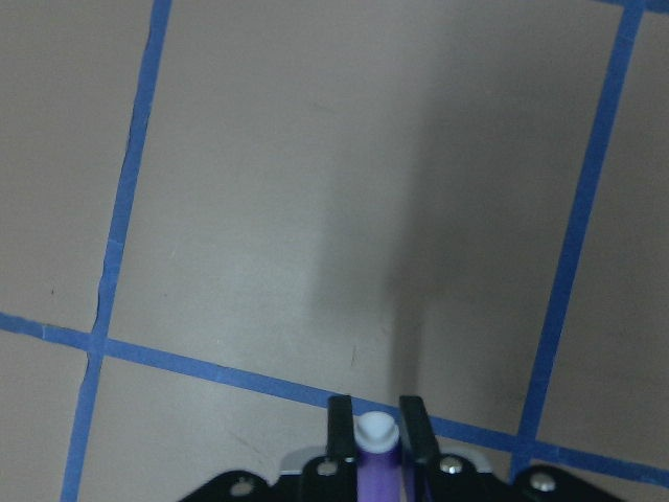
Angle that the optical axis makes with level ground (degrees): 85
